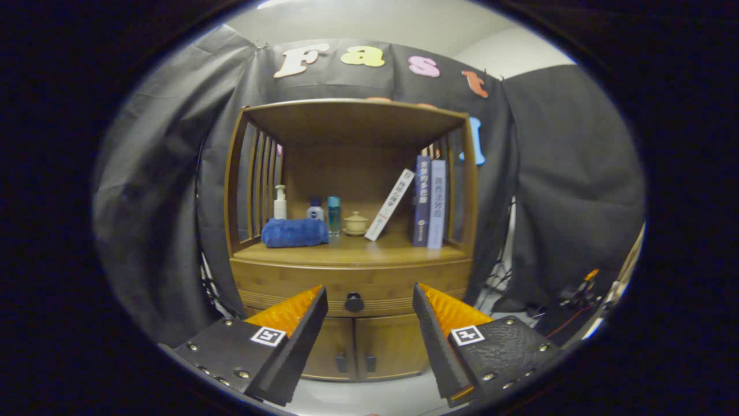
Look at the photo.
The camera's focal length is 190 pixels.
Out of the leaning book at (391, 204) and the countertop at (369, 251), which one is the farther away? The leaning book
From the camera, how far is the lidded cup at (355, 223)? Round it. Say it as you would aloud. Twenty-three inches
In this picture, how far from the camera is the dark round knob at (354, 301)? Round it. Say it as you would aloud. Twelve inches
